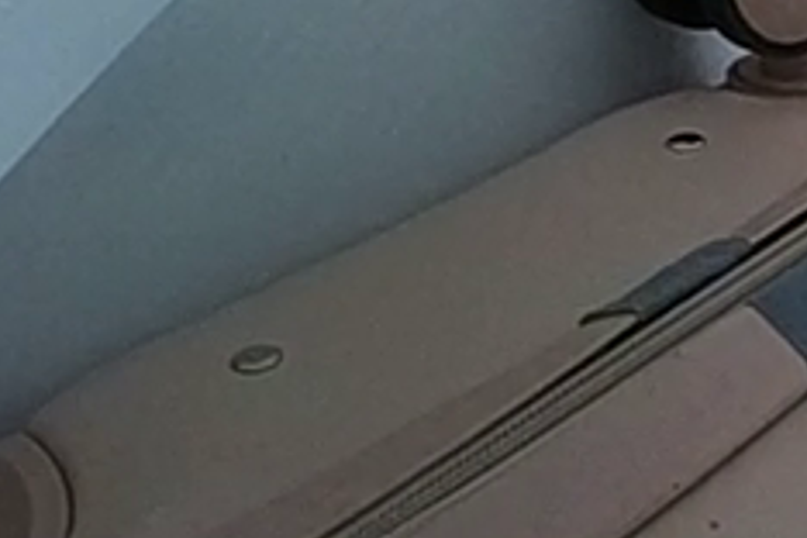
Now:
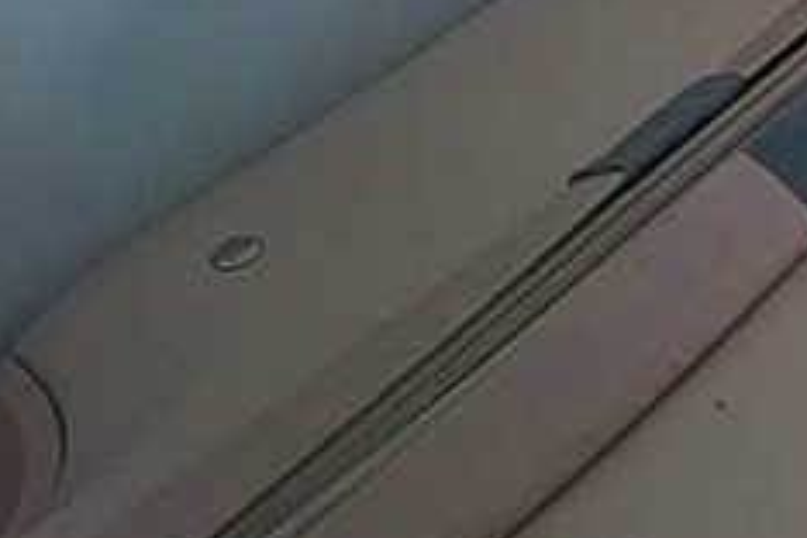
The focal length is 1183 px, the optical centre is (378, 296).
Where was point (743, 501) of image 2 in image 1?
out of view
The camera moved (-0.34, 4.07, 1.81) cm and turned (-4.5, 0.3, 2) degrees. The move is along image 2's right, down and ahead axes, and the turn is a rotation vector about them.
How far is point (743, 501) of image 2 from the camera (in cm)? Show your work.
Match in image 1: out of view, so can't triangulate
Estimated depth ≈ 16.6 cm
